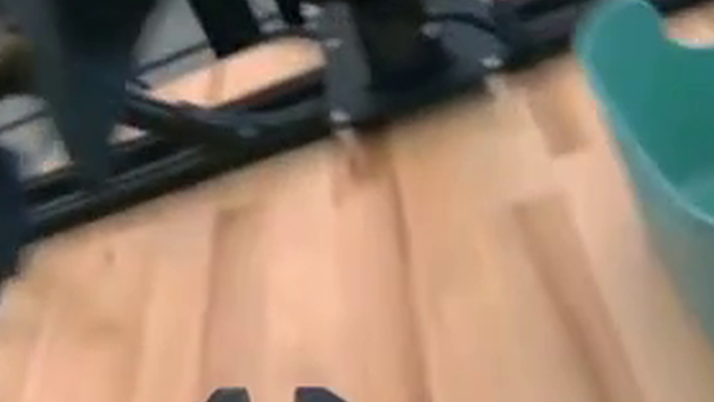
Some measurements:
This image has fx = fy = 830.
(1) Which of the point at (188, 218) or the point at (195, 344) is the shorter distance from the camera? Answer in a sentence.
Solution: Depth-wise, of the point at (188, 218) and the point at (195, 344), the nearer is the point at (195, 344).
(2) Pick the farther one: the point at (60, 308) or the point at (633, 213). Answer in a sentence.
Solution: Seen from the camera, of the point at (60, 308) and the point at (633, 213) the further one is the point at (60, 308).
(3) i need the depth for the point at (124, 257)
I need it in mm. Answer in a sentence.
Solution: In this image, the depth of the point at (124, 257) is roughly 618 mm.
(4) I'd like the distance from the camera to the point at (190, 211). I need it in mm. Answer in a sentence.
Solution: The range from the camera to the point at (190, 211) is 630 mm.
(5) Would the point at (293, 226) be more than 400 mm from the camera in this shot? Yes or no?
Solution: Yes.
